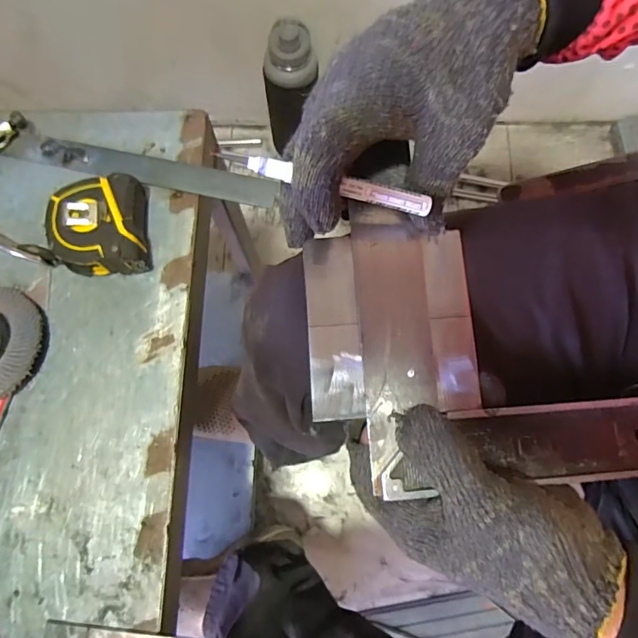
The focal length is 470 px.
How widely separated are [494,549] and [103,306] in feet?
1.018

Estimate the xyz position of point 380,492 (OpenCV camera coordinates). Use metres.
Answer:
(0.035, 0.098, 0.263)

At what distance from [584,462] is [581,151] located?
96.3 centimetres

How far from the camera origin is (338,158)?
22.4 cm

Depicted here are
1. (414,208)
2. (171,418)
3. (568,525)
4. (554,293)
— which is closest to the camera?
(568,525)

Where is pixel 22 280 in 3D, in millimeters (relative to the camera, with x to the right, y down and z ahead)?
(-235, -31, 368)

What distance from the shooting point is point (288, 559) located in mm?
613

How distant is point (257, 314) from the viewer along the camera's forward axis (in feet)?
1.007

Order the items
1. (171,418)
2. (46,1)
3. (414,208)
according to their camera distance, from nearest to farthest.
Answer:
(414,208)
(171,418)
(46,1)

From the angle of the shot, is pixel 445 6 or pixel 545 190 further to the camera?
pixel 545 190

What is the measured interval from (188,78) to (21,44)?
10.72 inches

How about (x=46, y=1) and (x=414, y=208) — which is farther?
(x=46, y=1)

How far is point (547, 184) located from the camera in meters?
0.349

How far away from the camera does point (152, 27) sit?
0.775m

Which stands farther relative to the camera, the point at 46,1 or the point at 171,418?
the point at 46,1

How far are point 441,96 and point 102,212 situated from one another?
0.251 m

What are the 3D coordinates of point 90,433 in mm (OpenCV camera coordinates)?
(-166, 83, 339)

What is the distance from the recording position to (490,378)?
28.1 cm

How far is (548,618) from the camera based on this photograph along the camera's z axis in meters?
0.219

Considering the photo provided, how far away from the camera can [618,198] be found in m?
0.338

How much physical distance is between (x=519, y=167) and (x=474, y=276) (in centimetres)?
84.2

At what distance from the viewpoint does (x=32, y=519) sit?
1.068 ft

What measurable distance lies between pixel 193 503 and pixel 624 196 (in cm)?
65.4
